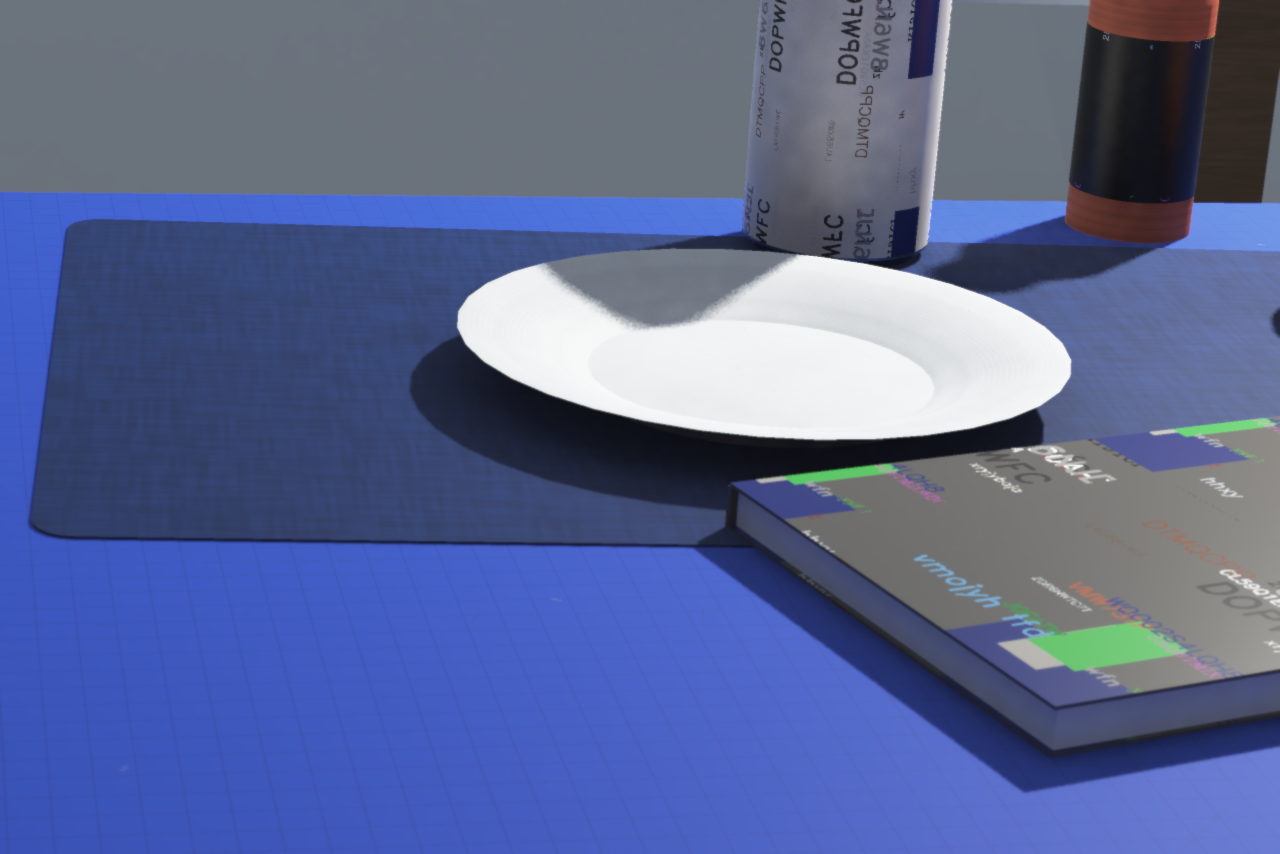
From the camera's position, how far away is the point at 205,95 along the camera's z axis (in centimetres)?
470.9

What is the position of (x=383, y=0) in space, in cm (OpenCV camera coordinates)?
(-43.8, -72.8, 543.1)

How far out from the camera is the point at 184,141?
4448mm

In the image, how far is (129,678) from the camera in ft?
2.430

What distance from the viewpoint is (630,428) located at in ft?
3.045

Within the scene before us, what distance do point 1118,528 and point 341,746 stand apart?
235 millimetres

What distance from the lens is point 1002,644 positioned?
2.490 ft

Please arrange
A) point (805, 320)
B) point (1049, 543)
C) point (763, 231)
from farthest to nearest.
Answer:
point (763, 231)
point (805, 320)
point (1049, 543)

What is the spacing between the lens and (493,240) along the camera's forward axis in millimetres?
1105

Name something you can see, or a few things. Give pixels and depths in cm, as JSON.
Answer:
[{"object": "plate", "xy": [764, 346], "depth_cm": 99.8}]

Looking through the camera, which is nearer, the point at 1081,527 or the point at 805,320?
the point at 1081,527

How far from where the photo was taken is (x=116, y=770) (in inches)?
27.34

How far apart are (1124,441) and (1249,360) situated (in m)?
0.141

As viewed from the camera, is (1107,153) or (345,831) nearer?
(345,831)

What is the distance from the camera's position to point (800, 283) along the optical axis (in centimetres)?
103.8

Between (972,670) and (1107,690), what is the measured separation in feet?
0.120

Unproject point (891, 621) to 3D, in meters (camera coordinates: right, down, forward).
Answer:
(0.062, 0.048, 0.790)

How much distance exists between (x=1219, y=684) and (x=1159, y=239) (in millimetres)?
435
